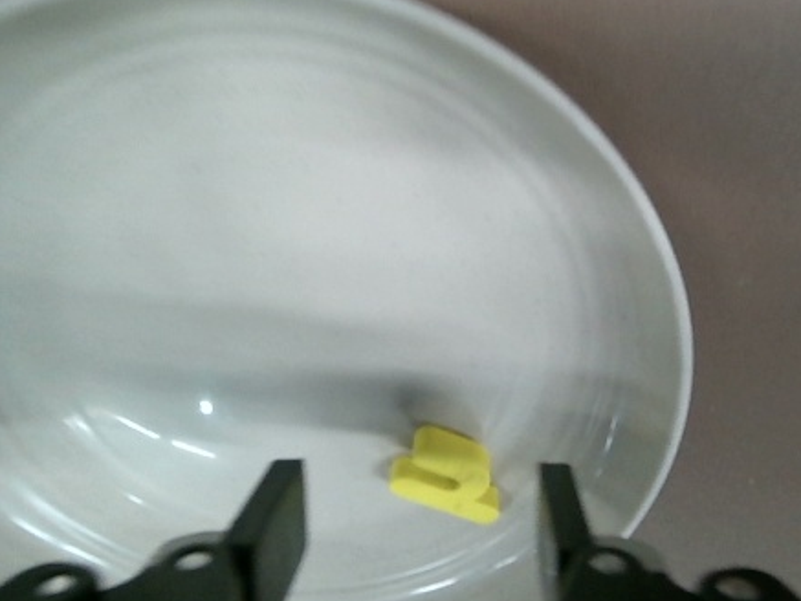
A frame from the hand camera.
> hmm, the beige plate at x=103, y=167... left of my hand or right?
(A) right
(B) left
(B)
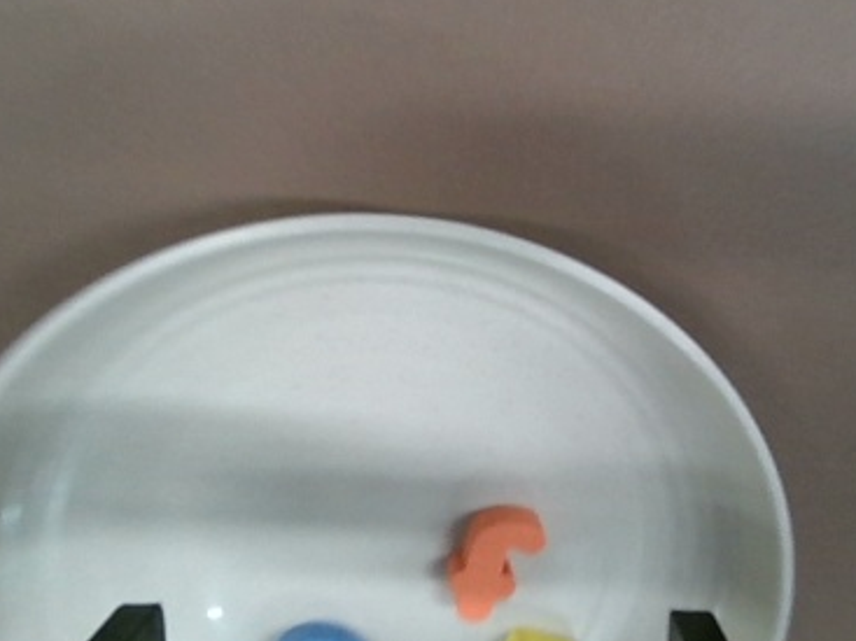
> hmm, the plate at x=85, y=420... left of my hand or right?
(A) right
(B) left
(B)
